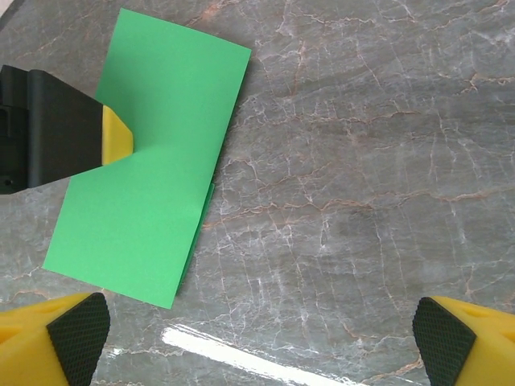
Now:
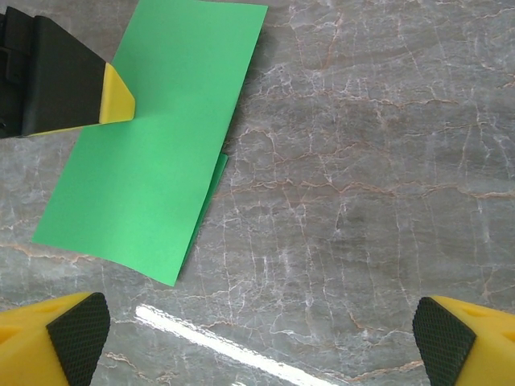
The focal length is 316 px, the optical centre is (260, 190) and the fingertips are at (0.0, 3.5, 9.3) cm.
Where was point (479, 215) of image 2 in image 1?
[453, 217]
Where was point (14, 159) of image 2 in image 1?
[26, 211]
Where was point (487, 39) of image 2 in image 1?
[440, 49]
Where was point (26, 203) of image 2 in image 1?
[41, 250]
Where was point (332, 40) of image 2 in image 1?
[298, 67]
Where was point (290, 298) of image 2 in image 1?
[286, 315]
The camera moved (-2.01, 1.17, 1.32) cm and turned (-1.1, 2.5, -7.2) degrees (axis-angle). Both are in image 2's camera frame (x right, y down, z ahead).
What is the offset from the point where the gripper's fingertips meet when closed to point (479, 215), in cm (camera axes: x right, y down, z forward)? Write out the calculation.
Match in image 1: (453, 217)
Lens distortion: small
With the camera's turn undone = (453, 217) rotated by (1.1, -2.5, 7.2) degrees = (430, 233)
Parallax in x = 430 - 479 = -49 px
Pixels from centre = 430 - 260 = 170 px
Depth = (focal length * move right - pixels from centre * move ahead) / parallax = (316 * (-2.01) - 170 * 1.32) / (-49) = (-635.16 - 224.4) / (-49) = -859.56 / (-49) = 17.5 cm
Right of the camera: about 12.3 cm
Down from the camera: about 1.4 cm
Offset = (right, down, depth) - fingertips = (12.3, 1.4, 17.5) - (0.0, 3.5, 9.3) = (12.3, -2.1, 8.2) cm
Between the fingers? no
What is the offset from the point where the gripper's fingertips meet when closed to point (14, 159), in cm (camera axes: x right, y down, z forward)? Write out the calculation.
Match in image 1: (26, 211)
Lens distortion: small
With the camera's turn undone = (26, 211) rotated by (1.1, -2.5, 7.2) degrees = (4, 174)
Parallax in y = 174 - 159 = 15 px
Pixels from centre = 174 - 190 = -16 px
Depth = (focal length * move down - pixels from centre * move ahead) / parallax = (316 * 1.17 - (-16) * 1.32) / 15 = (369.72 - (-21.12)) / 15 = 390.84 / 15 = 26.1 cm
Right of the camera: about -20.6 cm
Down from the camera: about -2.6 cm
Offset = (right, down, depth) - fingertips = (-20.6, -2.6, 26.1) - (0.0, 3.5, 9.3) = (-20.6, -6.1, 16.8) cm
Between the fingers? no
